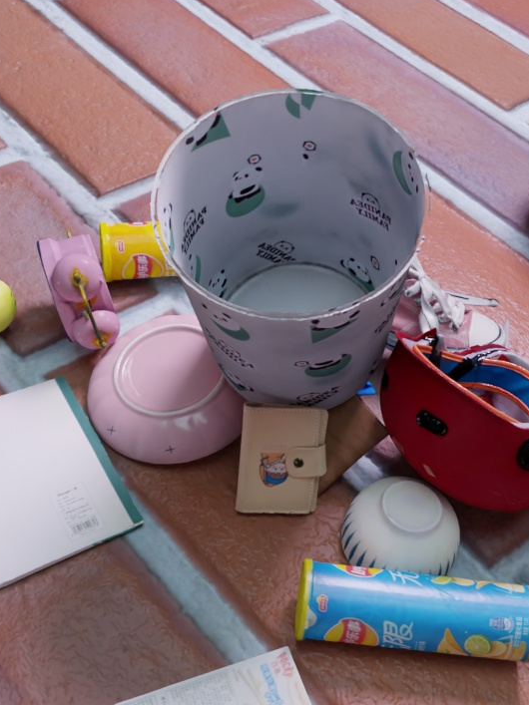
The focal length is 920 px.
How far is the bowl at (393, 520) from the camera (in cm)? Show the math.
Edge pixels: (341, 528), (459, 528)
Real span ≈ 11.5 cm
Span in the image = 459 − 341 = 118 px
Depth = focal length × real span ÷ span in the image = 920 × 11.5 ÷ 118 = 89.7 cm
